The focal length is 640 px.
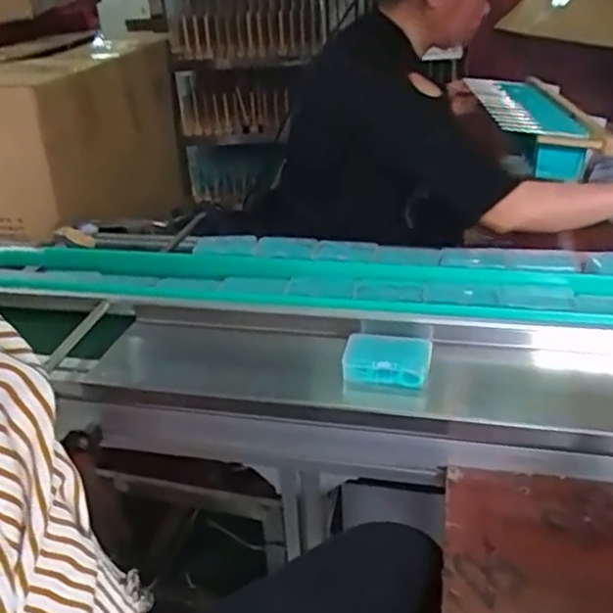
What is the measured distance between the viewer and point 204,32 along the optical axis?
2021 millimetres

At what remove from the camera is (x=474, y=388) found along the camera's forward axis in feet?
2.059

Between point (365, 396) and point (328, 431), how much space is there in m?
0.049

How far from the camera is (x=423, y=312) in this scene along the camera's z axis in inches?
26.99

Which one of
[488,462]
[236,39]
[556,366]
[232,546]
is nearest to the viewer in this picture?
[488,462]

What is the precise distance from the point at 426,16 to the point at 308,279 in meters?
0.603

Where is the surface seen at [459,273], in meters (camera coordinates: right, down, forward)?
(0.184, -0.039, 0.765)

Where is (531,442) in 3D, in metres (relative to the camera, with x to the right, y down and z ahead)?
(0.197, 0.119, 0.558)

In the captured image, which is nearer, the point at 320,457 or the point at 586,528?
the point at 586,528

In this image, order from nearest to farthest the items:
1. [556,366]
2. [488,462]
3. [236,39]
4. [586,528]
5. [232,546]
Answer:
[586,528] → [488,462] → [556,366] → [232,546] → [236,39]

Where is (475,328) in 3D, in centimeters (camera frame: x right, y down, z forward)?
(17.8, 2.3, 67.1)

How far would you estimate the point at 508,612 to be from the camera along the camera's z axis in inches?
17.82

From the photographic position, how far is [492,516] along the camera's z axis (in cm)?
53.1

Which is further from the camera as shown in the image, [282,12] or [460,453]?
[282,12]

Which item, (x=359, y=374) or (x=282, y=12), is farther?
(x=282, y=12)

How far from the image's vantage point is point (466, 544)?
511 millimetres

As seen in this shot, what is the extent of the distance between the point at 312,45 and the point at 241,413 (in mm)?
1825

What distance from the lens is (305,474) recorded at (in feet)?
2.052

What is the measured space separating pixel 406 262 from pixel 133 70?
0.969 meters

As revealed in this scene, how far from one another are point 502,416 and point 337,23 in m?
1.914

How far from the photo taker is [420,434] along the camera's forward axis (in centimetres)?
57.7

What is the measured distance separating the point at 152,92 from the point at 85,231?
607mm

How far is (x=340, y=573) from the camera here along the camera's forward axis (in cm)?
52.7
